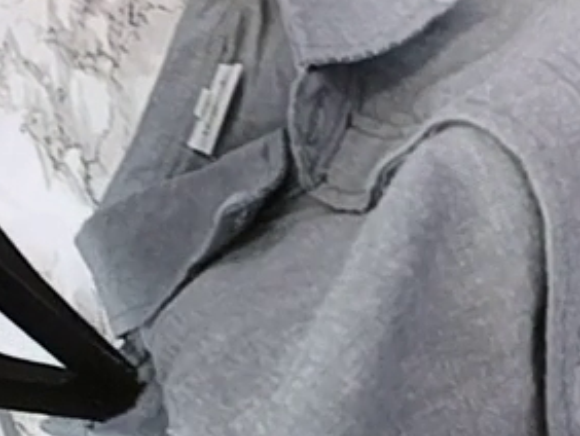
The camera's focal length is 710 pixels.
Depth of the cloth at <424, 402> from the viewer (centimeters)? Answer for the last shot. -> 11.3 centimeters
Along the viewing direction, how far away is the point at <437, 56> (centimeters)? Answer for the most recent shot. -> 19.0 centimeters
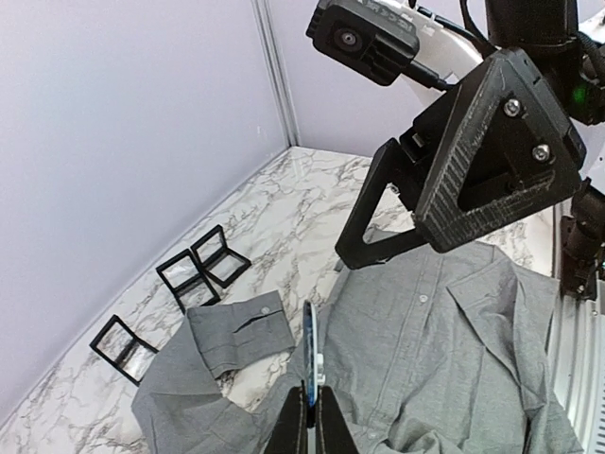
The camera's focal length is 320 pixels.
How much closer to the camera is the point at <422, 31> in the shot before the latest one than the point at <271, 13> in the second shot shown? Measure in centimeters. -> 50.2 centimeters
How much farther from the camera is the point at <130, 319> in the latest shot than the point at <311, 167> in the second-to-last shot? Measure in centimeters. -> 31.6 centimeters
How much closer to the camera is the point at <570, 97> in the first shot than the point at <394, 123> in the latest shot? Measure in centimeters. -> 58.6 centimeters
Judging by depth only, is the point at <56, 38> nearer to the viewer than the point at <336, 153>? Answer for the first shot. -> No
